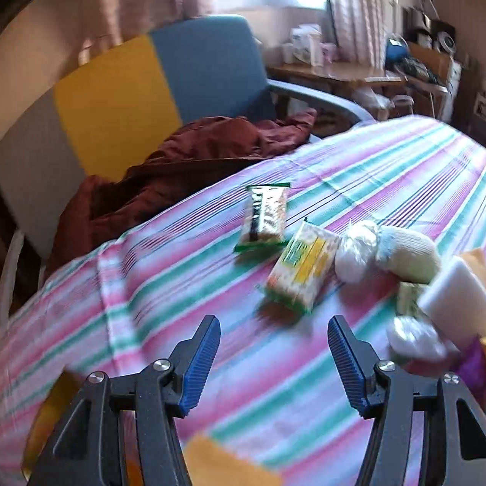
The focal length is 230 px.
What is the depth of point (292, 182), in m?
0.337
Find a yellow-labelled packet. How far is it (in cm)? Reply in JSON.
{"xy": [304, 266], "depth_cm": 22.9}
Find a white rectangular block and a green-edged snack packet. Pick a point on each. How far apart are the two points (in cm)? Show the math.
White rectangular block: pixel (458, 305), depth ≈ 15.3 cm
Green-edged snack packet: pixel (264, 219), depth ≈ 27.0 cm
Offset across the image ≈ 19.0 cm
Depth offset = 27.0 - 15.3 = 11.7 cm
Straight-line distance = √(offset across the image² + depth offset²) = √(19.0² + 11.7²) = 22.3 cm
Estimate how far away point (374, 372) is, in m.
0.073
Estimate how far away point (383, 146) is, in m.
0.389
